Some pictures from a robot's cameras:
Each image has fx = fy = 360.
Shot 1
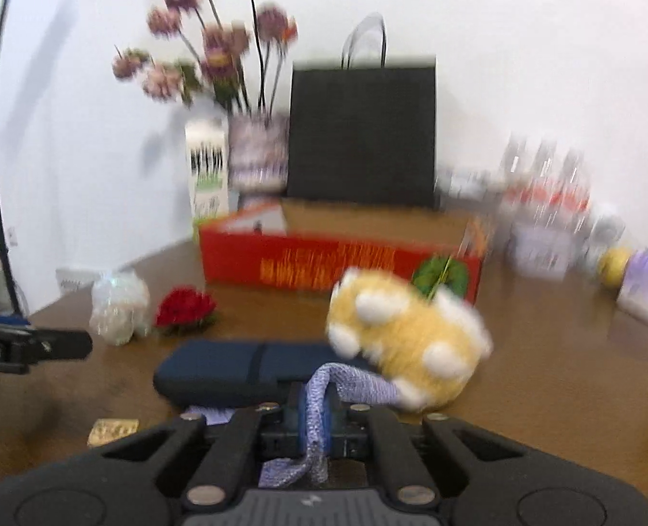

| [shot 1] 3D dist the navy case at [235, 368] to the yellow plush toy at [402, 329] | 10.2 cm |
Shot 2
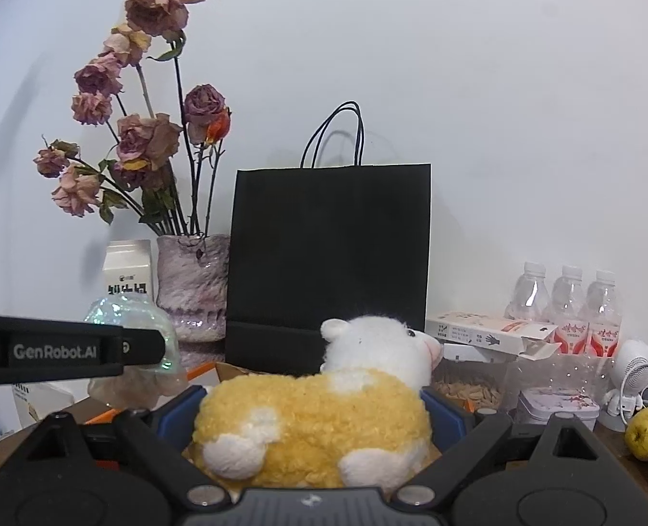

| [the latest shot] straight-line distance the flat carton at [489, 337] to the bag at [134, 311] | 34.5 cm |
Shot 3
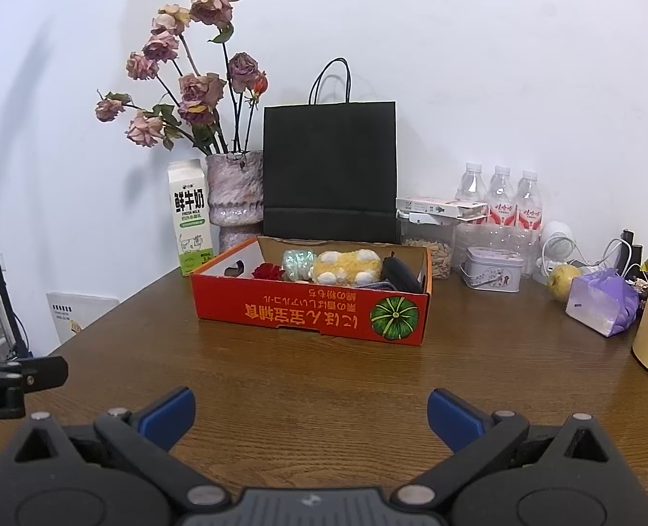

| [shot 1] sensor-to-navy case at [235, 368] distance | 20.3 cm |
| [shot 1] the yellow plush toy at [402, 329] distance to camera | 20.1 cm |
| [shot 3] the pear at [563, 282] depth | 53.0 cm |
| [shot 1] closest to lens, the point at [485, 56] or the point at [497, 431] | The point at [497, 431] |
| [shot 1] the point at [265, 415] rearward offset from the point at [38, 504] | 5.6 cm |
